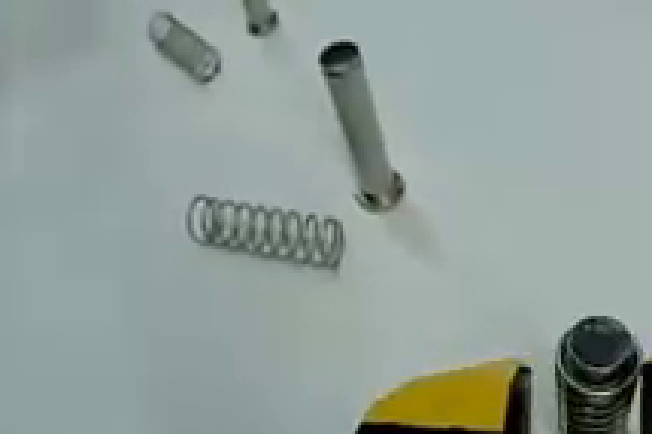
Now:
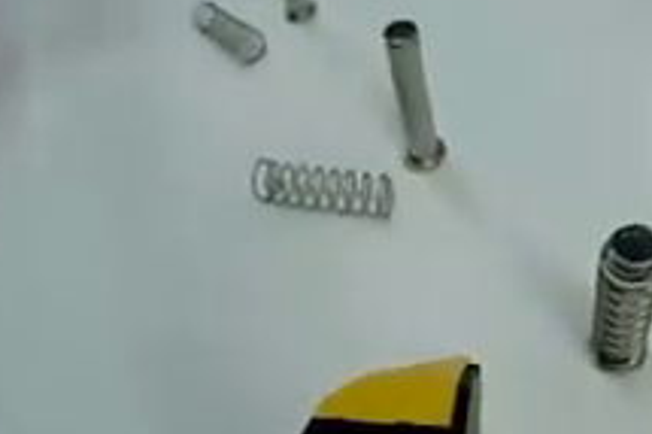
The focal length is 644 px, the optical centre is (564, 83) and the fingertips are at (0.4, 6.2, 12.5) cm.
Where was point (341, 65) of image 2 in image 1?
[300, 83]
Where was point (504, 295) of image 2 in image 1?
[467, 343]
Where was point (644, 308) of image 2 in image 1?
[614, 405]
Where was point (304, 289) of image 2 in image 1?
[251, 340]
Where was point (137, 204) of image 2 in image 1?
[82, 239]
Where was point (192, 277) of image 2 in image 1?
[131, 324]
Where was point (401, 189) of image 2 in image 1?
[352, 232]
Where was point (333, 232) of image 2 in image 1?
[276, 280]
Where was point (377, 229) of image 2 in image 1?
[324, 278]
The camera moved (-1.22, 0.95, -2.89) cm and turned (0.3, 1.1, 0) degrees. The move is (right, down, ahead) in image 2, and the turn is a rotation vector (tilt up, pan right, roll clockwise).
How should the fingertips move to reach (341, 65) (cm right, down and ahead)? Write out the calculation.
In image 1: (300, 83)
Lens distortion: significant, but it mostly cancels in the depth
Corrected for the turn = (300, 83) rotated by (-0.3, -1.1, 0) degrees = (285, 86)
Disparity in x = 285 - 341 = -56 px
Pixels from centre = 285 - 564 = -279 px
Depth = (focal length × move right - pixels from centre × move ahead) / disparity = (644 × (-1.22) - (-279) × (-2.89)) / (-56) = (-785.68 - 806.31) / (-56) = -1591.99 / (-56) = 28.4 cm
Right of the camera ≈ -10.3 cm
Down from the camera ≈ -0.9 cm
Offset = (right, down, depth) - fingertips = (-10.3, -0.9, 28.4) - (0.4, 6.2, 12.5) = (-10.7, -7.1, 15.9) cm
Would the fingertips close on that exact spot? no
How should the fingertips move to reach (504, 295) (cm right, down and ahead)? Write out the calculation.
In image 1: (467, 343)
Lens distortion: too large to triangulate
Estimated depth ≈ 19.0 cm
Right of the camera ≈ -1.8 cm
Down from the camera ≈ 6.5 cm
Offset = (right, down, depth) - fingertips = (-1.8, 6.5, 19.0) - (0.4, 6.2, 12.5) = (-2.2, 0.3, 6.5) cm
Would the fingertips close on that exact spot? no
